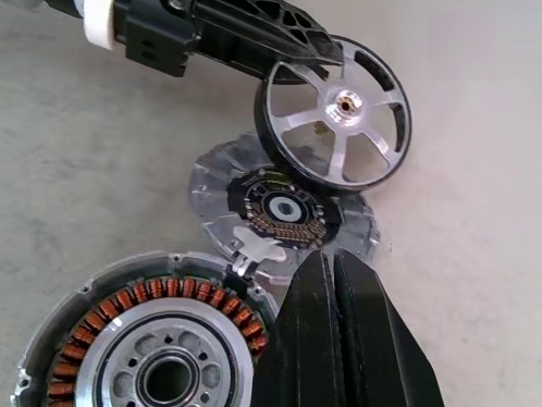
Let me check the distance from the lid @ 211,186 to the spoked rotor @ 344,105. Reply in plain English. I get 8 centimetres.
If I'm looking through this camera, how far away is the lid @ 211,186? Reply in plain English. It's 19 centimetres away.
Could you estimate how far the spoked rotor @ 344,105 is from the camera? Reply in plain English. It's 22 centimetres away.
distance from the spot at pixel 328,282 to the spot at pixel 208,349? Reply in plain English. Around 9 centimetres.
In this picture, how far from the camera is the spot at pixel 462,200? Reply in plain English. 25 centimetres or so.
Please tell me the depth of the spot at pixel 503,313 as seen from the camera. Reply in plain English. Maybe 21 centimetres.
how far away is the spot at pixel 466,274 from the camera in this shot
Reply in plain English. The depth is 22 centimetres.
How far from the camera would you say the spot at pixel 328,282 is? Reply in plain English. It's 8 centimetres away.
